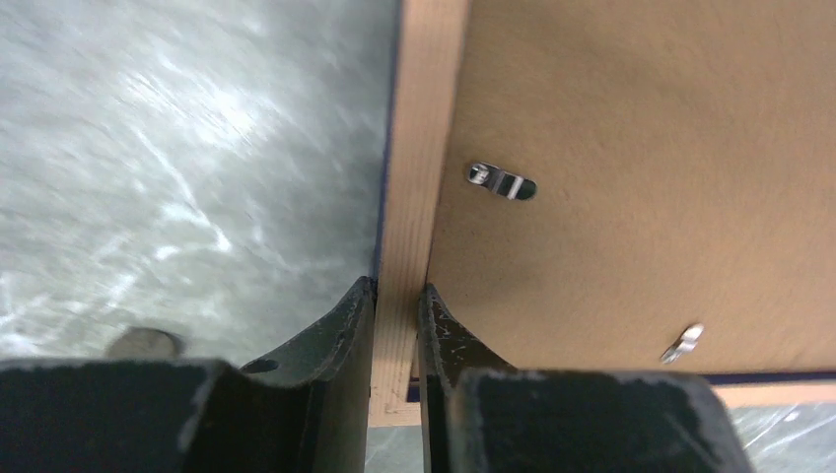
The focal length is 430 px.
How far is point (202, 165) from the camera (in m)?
0.126
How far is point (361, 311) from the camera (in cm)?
11.0
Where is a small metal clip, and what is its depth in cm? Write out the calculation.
Location: (503, 182)
Edge pixels: (468, 169), (534, 195)
Span in pixels = √((534 - 468)² + (195 - 169)²) = 71 px
Real span ≈ 2.5 cm
Depth = focal length · real span / span in pixels = 430 · 2.5 / 71 = 15.1 cm
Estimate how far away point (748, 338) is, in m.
0.204
